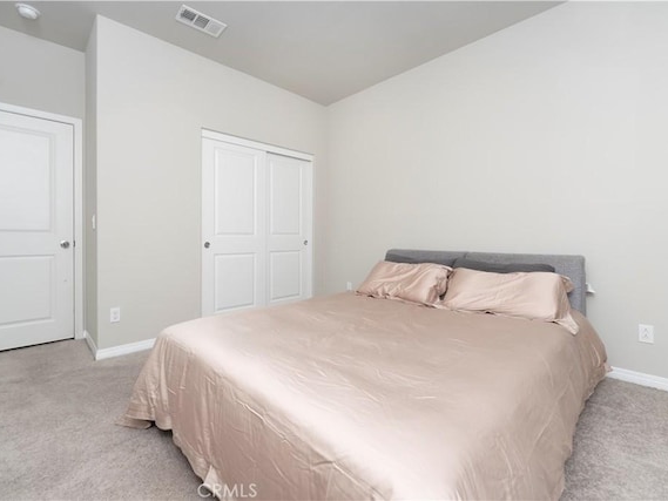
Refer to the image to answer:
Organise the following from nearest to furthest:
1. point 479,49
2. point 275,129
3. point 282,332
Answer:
point 282,332, point 479,49, point 275,129

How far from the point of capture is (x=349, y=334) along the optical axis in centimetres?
156

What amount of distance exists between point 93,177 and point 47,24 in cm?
124

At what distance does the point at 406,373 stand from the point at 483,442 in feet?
1.12

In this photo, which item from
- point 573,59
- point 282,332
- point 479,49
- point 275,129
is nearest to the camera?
point 282,332

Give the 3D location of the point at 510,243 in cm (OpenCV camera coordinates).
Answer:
(141, -6, 264)

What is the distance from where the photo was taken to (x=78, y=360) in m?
2.44

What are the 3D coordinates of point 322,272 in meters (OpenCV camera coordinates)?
(-0.16, 0.28, 4.17)

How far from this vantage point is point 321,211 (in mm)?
4133

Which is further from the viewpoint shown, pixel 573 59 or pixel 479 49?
pixel 479 49

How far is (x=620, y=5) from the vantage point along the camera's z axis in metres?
2.17

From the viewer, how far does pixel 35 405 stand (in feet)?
5.89

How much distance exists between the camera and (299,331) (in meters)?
1.58

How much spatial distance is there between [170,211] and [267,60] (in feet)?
5.51

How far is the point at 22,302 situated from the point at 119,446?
208 cm

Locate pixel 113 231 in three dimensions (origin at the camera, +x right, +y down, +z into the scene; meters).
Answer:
(-1.75, -0.15, 2.53)

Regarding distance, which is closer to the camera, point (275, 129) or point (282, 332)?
point (282, 332)

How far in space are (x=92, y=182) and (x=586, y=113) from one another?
12.3ft

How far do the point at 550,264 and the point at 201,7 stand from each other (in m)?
3.12

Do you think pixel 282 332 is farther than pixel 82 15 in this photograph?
No

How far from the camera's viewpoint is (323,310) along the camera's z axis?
2038mm

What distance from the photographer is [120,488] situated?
4.05 ft

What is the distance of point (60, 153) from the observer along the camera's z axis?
9.26 feet
